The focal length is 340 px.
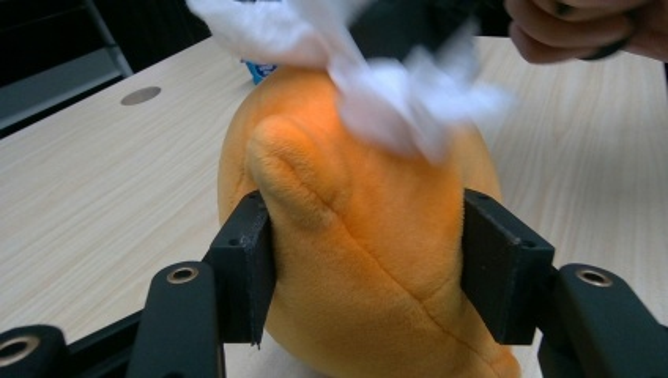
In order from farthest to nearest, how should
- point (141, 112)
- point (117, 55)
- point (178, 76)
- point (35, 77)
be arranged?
point (117, 55) > point (35, 77) > point (178, 76) > point (141, 112)

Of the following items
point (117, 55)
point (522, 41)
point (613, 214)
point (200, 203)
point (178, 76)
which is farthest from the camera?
point (117, 55)

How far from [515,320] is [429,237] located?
2.6 centimetres

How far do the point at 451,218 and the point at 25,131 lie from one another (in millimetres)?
507

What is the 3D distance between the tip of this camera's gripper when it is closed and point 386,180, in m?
0.033

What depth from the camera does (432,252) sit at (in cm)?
8.4

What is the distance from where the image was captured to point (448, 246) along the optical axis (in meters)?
0.086

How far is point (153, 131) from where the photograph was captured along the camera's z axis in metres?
0.350

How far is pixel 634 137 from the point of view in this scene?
0.237 meters

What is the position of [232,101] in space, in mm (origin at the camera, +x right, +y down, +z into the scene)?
(-111, -96, 375)

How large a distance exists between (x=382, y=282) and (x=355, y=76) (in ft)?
0.160

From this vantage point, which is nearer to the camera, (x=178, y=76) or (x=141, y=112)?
(x=141, y=112)

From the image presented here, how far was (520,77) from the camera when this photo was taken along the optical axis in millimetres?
322

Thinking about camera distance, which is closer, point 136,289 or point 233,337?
point 233,337

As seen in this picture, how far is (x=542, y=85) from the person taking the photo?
30.6 cm

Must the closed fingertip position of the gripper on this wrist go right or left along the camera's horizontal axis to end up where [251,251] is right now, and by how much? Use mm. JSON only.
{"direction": "left", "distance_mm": 27}

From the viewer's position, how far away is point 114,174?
11.82 inches

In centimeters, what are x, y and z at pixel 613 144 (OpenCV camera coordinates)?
(19.4, -3.1, 23.5)

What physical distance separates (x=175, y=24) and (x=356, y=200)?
5.507 feet

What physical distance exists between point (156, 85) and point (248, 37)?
42.0 cm

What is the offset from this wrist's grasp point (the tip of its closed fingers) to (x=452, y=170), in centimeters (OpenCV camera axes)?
(2.2, -1.2, -2.3)

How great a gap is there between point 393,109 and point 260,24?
0.046 m

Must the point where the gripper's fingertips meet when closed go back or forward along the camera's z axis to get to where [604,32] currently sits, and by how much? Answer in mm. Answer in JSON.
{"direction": "forward", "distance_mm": 34}

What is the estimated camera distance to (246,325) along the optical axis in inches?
2.88

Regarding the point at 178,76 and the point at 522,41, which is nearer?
the point at 522,41

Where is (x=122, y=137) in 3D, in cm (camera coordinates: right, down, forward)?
(-21.9, -5.3, 35.1)

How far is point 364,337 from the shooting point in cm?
8.5
